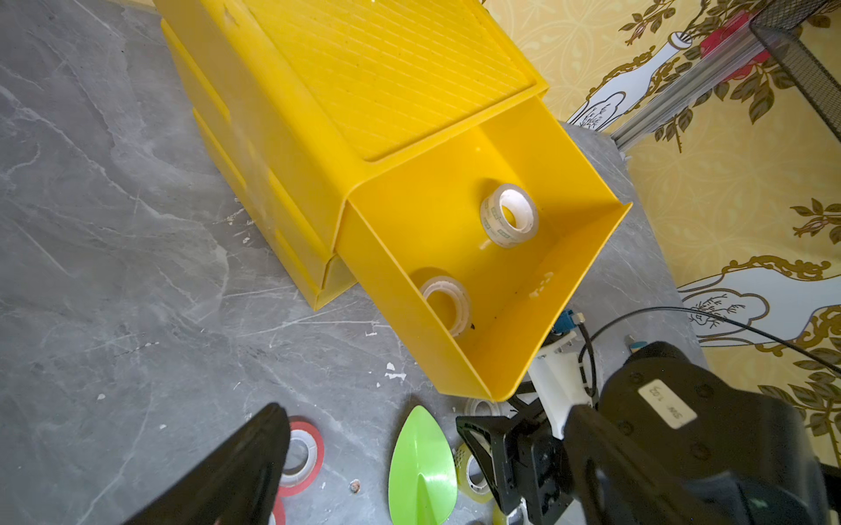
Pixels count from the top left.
Viewing the camera frame correctly, on which side of the gripper is the yellow roll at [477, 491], left or right?
=> right
Should a hand pushing the yellow roll toward the gripper rest on its right side, camera's view?
=> yes
